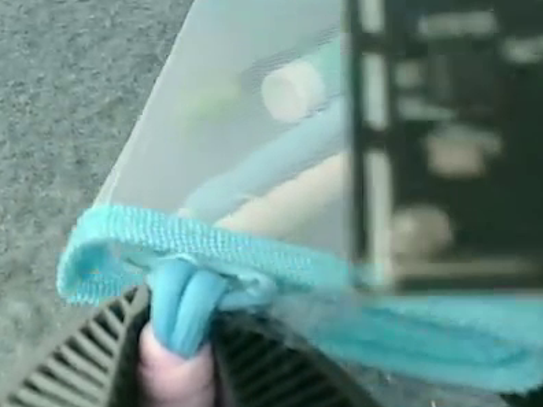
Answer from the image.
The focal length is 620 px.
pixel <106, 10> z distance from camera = 11.7 inches
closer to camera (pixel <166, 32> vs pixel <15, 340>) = pixel <15, 340>
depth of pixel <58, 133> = 9.9 inches
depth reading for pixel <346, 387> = 3.7 inches
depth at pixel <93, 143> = 9.7 inches
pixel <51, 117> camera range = 10.1 inches
